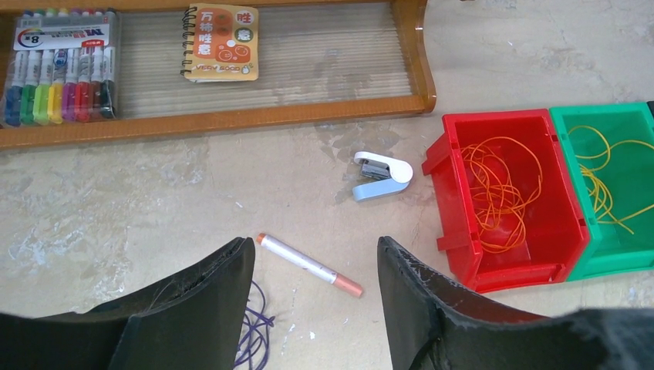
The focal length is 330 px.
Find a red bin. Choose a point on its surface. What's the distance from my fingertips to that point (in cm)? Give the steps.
Where the fingertips would meet: at (314, 244), depth ≈ 14.8 cm
Red bin: at (557, 215), depth ≈ 33.6 cm
Forward = object depth - fingertip depth = 33.6 - 14.8 = 18.8 cm
Right of the fingertips ≈ 23.8 cm
Down from the fingertips ≈ 0.3 cm
Straight-line distance = √(forward² + right² + down²) = √(18.8² + 23.8² + 0.3²) = 30.3 cm
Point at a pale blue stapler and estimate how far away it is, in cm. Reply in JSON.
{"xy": [389, 169], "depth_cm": 37.0}
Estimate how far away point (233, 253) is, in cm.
11.7
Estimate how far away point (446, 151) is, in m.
0.335
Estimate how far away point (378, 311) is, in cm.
35.0
